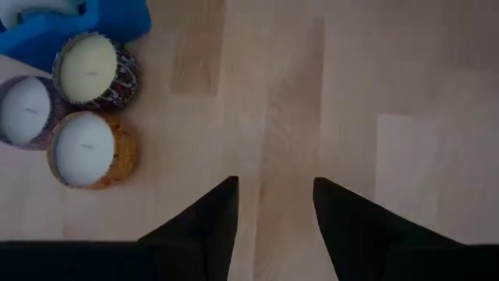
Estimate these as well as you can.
Up or down from the gripper's aim in the wrist cam: how far to the blue container at (33, 41)? Roughly is fine.
Up 0.06 meters.
Would the blue container at (33, 41) remain out ahead of the end effector after it moves 0.07 meters forward? Yes or no?
Yes.
What side-to-side motion aligns the claw with the blue container at (33, 41)? Roughly is fine.
Left 0.18 meters.
